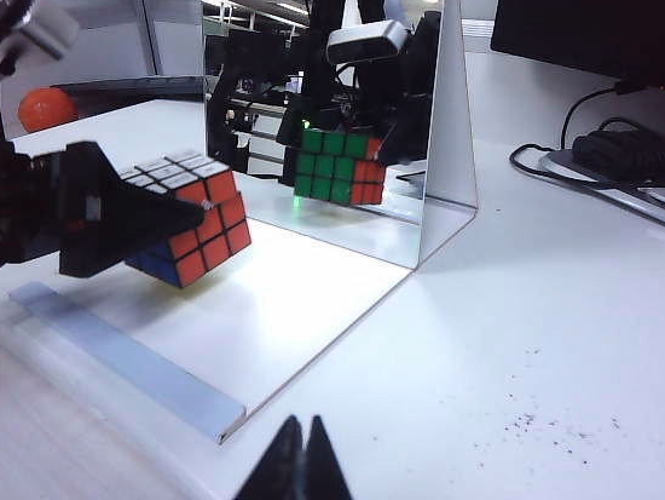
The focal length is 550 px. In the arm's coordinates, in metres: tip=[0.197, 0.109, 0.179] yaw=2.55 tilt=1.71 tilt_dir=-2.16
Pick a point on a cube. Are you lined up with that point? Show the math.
Cube: pixel (196, 226)
Going straight down, the gripper lands: below the picture
Error right in the picture ≈ -0.081 m
Error up in the picture ≈ 0.190 m
Picture right, in the arm's axes = (cos(yaw), sin(yaw)) = (cos(2.55), sin(2.55)) = (-0.830, 0.558)
Picture up, in the arm's axes = (-sin(yaw), cos(yaw)) = (-0.558, -0.830)
Move = error right × picture right + error up × picture up = -0.081 × (-0.830, 0.558) + 0.190 × (-0.558, -0.830) = (-0.039, -0.203) m
New position = tip + move = (0.197, 0.109) + (-0.039, -0.203) = (0.158, -0.094) m
Length of the move = √((-0.039)² + (-0.203)²) = 0.207 m
Lined up (within 0.02 m)? 0.207 ≥ 0.02, so no
